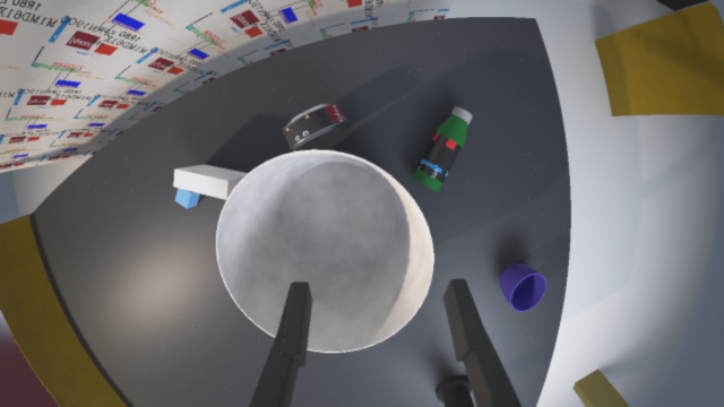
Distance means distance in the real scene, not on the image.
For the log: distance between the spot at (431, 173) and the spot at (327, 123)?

6 in.

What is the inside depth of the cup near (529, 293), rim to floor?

2 in.

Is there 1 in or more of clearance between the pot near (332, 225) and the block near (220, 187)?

Yes.

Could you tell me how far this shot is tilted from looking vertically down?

12 deg.

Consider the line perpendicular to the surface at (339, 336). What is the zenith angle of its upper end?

88 deg.

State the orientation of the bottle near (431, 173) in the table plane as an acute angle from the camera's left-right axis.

63 deg.

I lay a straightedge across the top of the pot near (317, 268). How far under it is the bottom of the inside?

7 in.

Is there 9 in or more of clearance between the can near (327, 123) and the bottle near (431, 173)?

No.

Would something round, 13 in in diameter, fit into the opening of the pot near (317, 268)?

No.

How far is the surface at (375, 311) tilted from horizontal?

86 deg.

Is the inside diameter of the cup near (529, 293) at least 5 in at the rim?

No.

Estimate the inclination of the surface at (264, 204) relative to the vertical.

8 deg.

